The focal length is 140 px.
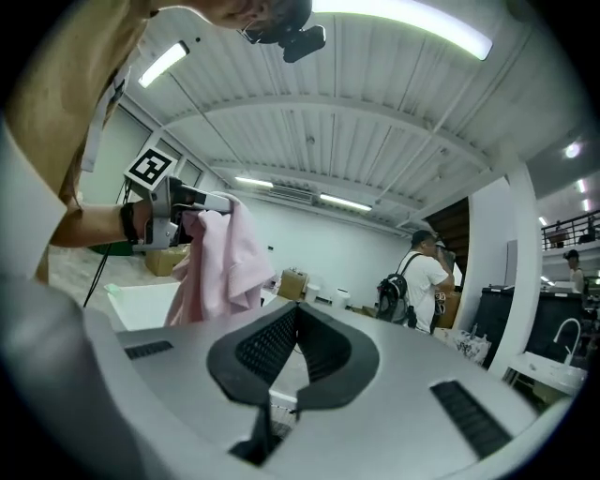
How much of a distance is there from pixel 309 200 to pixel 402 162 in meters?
2.366

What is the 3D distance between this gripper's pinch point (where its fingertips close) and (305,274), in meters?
3.918

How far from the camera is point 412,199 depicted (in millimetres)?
2458

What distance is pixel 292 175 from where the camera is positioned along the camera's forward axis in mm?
2942

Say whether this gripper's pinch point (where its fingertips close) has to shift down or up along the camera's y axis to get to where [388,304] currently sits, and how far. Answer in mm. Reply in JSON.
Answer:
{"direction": "down", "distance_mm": 529}

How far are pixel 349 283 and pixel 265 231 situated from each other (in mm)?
3001

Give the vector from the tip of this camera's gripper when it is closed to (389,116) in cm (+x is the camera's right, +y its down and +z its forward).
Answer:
(92.0, -126.2, 93.9)

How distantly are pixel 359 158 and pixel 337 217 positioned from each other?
2.044 meters

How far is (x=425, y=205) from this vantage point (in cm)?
233.6

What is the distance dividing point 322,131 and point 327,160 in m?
0.646

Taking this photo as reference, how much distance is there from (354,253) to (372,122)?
331.2 centimetres

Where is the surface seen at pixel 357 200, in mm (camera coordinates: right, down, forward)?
(1457, -890, 3372)

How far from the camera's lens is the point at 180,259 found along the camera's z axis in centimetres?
218.6

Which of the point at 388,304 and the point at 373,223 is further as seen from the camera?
the point at 373,223

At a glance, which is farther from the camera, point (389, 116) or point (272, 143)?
point (272, 143)

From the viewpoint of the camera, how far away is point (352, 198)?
3.405 metres

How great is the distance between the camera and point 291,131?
1.926m

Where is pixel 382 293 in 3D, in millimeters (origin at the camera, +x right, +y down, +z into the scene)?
(743, 522, 1111)

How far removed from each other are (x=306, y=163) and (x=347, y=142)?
1005 mm

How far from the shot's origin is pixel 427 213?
2.299m

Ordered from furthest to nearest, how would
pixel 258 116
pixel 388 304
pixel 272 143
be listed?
pixel 272 143
pixel 258 116
pixel 388 304

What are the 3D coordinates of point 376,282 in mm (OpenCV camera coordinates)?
(2231, 1373, 3732)

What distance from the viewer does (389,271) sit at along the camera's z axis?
3728 millimetres

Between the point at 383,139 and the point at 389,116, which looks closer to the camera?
the point at 389,116

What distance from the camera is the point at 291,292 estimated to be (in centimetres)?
335.7

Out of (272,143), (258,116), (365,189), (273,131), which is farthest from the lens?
(365,189)

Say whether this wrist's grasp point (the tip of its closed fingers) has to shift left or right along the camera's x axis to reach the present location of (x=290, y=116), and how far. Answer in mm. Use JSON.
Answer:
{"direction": "left", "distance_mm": 125}
